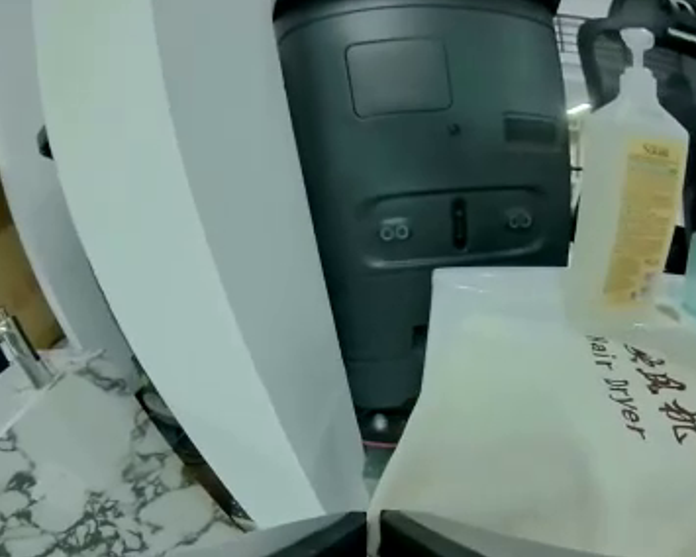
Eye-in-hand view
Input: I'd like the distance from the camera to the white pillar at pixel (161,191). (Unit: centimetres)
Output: The white pillar at pixel (161,191) sits about 26.5 centimetres away.
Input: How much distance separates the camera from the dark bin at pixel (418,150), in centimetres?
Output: About 48.7 centimetres.
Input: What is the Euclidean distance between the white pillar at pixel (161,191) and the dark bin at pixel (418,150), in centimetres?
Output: That's roughly 38.2 centimetres.
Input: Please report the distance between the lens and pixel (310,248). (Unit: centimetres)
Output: It's roughly 48.4 centimetres from the lens.
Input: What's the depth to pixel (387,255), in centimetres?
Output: 54.4 centimetres or so.
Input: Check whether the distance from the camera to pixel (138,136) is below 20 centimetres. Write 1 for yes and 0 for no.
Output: 0
